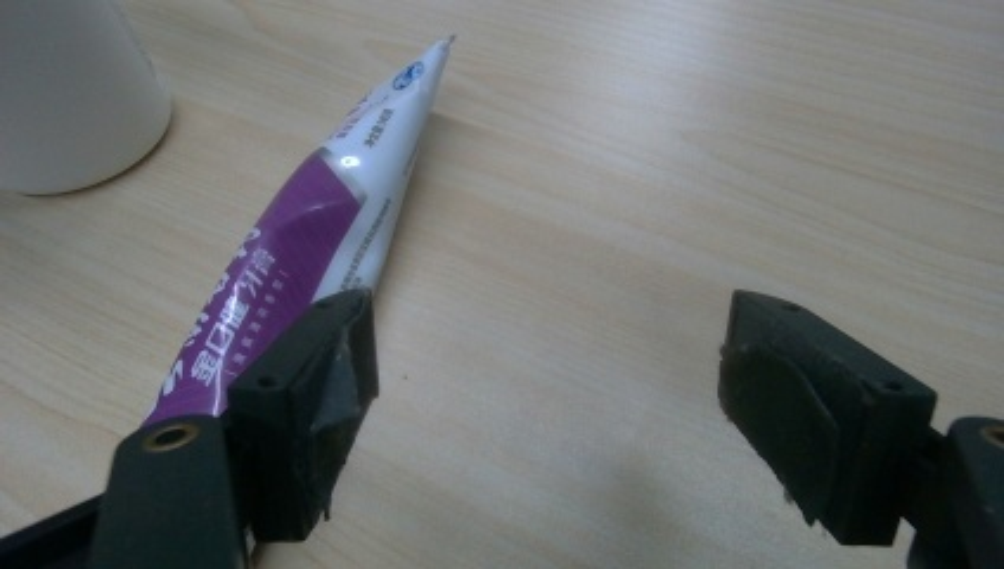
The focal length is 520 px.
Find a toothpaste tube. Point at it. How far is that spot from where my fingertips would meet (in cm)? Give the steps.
Where the fingertips would meet: pixel (541, 314), depth ~ 11.2 cm
Toothpaste tube: pixel (311, 254), depth ~ 14.0 cm
Ahead = object depth - fingertip depth = 14.0 - 11.2 = 2.8 cm
Right of the fingertips ~ -6.0 cm
Down from the fingertips ~ -1.4 cm
Straight-line distance = sqrt(ahead**2 + right**2 + down**2) = sqrt(2.8**2 + (-6.0)**2 + (-1.4)**2) = 6.8 cm
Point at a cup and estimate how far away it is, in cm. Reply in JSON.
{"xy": [86, 100], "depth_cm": 16.6}
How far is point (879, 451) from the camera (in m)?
0.06
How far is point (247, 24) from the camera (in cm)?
24.3
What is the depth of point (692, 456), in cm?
13.4
